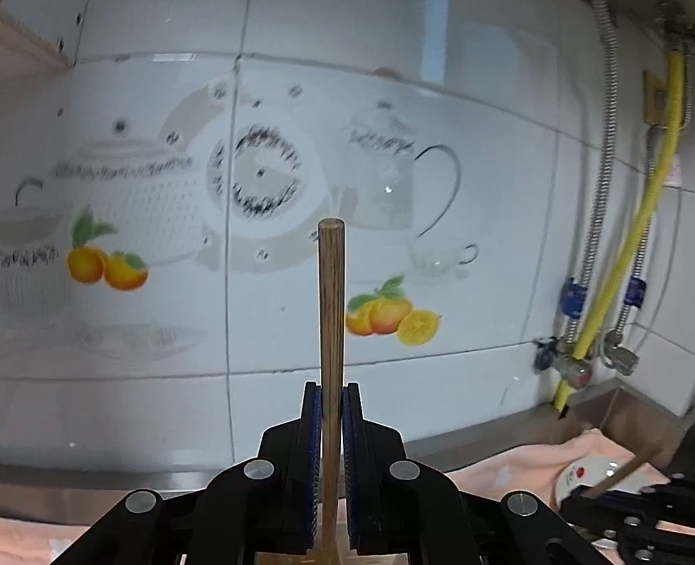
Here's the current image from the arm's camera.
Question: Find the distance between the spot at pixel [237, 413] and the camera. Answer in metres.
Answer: Roughly 0.32 metres

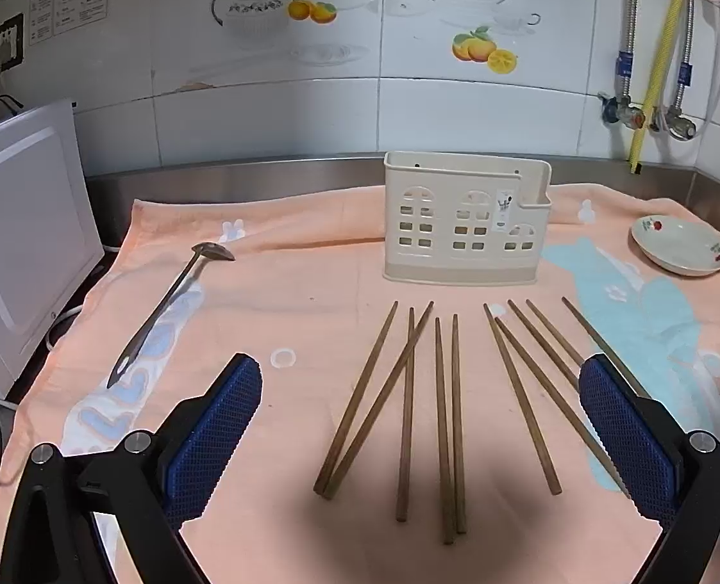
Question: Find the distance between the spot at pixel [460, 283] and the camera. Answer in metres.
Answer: Roughly 0.46 metres

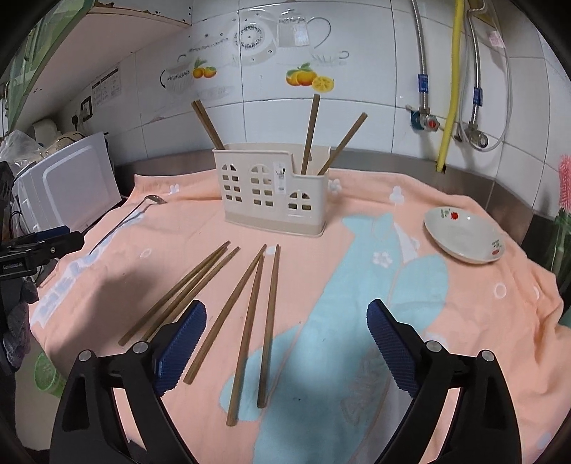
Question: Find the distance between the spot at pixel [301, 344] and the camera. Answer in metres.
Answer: Roughly 0.21 metres

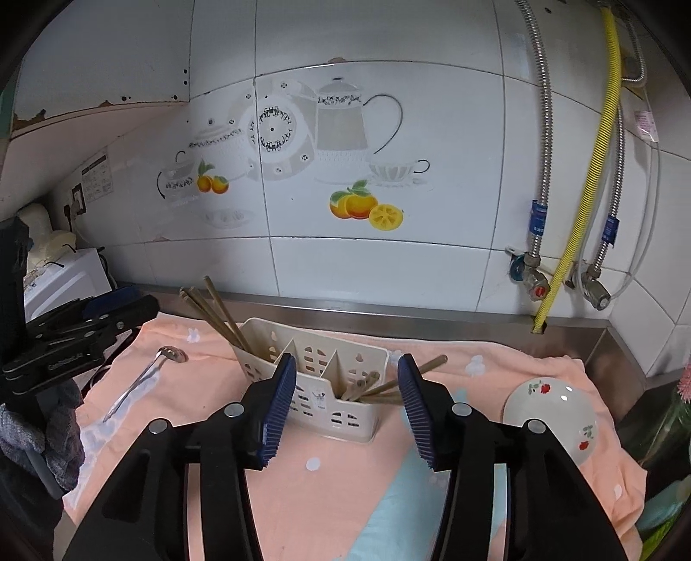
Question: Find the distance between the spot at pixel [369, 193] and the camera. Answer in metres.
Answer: Roughly 0.33 metres

